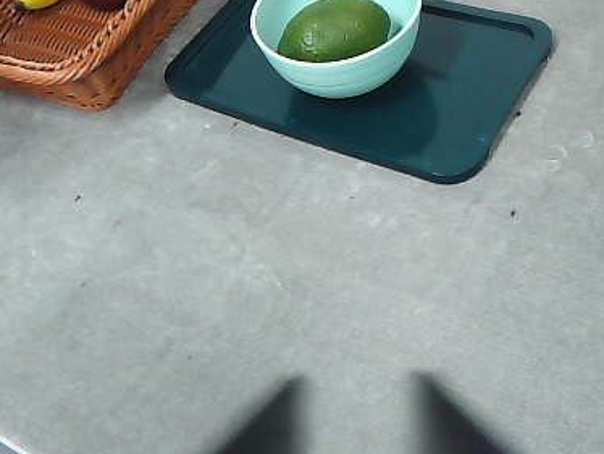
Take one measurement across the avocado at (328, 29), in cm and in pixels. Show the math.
Physical size ≈ 7.9 cm
Opposite edges: (278, 42), (387, 15)
Size in pixels = sqrt((387 - 278)^2 + (42 - 15)^2) = 112 px
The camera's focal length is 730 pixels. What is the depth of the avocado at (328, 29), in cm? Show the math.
Distance = focal length * physical size / size in pixels = 730 * 7.9 / 112 = 51.5 cm
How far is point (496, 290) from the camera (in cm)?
41.8
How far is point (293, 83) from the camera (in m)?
0.506
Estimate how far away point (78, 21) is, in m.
0.624
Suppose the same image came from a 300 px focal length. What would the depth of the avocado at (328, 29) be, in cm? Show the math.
Distance = focal length * physical size / size in pixels = 300 * 7.9 / 112 = 21.2 cm
